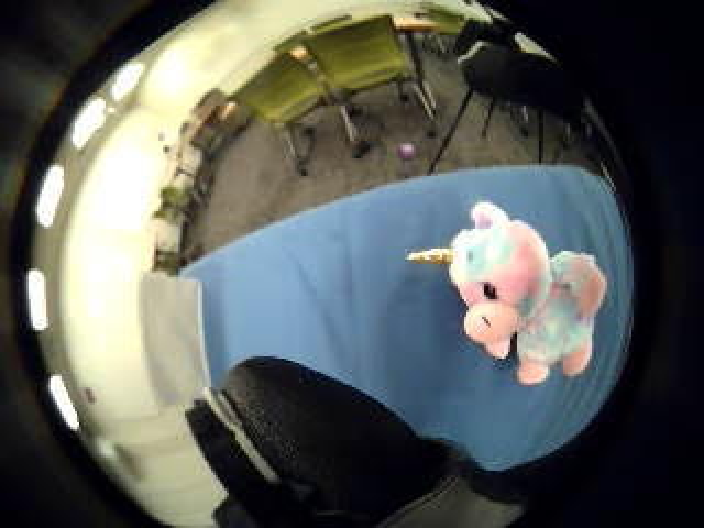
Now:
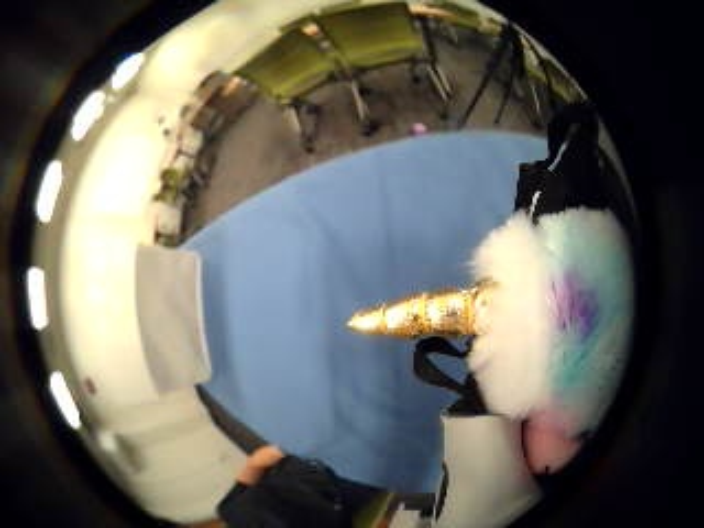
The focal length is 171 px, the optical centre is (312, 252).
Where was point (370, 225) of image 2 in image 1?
[336, 270]
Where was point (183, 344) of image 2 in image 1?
[185, 362]
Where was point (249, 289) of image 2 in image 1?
[243, 316]
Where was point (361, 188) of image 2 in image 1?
[330, 237]
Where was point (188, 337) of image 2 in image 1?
[189, 356]
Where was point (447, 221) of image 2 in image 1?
[399, 267]
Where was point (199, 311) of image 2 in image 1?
[199, 332]
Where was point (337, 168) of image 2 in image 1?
[312, 217]
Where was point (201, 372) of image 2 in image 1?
[201, 387]
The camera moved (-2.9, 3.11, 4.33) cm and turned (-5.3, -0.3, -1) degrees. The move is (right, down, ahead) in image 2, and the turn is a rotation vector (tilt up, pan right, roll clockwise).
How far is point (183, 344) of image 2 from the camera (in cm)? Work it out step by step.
Same point in image 1: (185, 362)
Lens distortion: too large to triangulate
Estimated depth ≈ 27.9 cm
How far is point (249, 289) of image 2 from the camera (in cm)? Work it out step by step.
Same point in image 1: (243, 316)
Lens distortion: small
Without the rotation = (243, 316) rotated by (5.3, 0.3, 1) degrees = (245, 297)
Shift in y = 297 - 289 = 8 px, too small to triangulate
Estimated depth ≈ 25.1 cm
